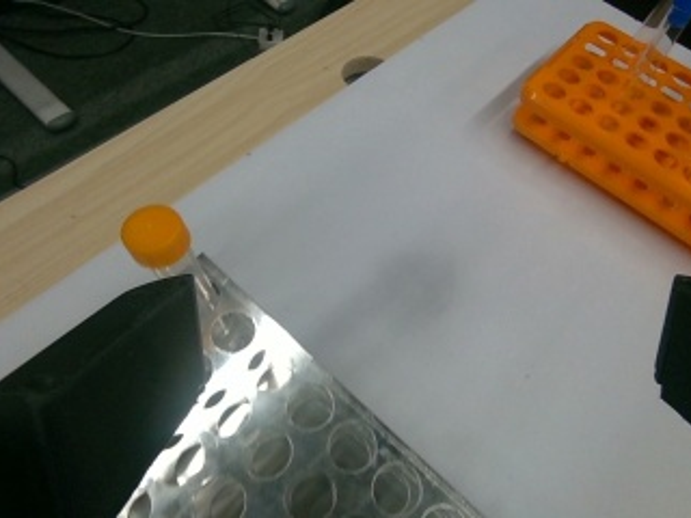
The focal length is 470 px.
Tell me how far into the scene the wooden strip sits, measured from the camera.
30.9 centimeters
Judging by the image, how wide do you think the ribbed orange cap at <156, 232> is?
2.0 centimeters
